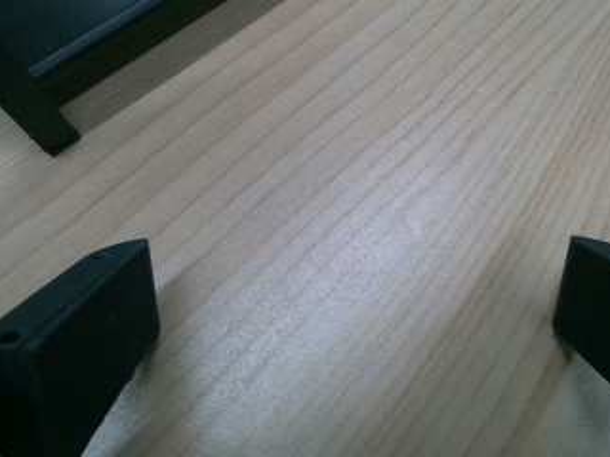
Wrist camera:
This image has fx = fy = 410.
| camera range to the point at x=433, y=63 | 0.10 metres |
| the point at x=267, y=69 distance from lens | 0.10 metres |
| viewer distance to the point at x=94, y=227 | 0.08 metres |
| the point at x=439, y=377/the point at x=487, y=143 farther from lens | The point at x=487, y=143 |
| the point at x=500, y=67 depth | 0.10 metres |
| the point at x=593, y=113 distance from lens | 0.09 metres |
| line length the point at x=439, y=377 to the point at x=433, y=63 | 0.07 metres |
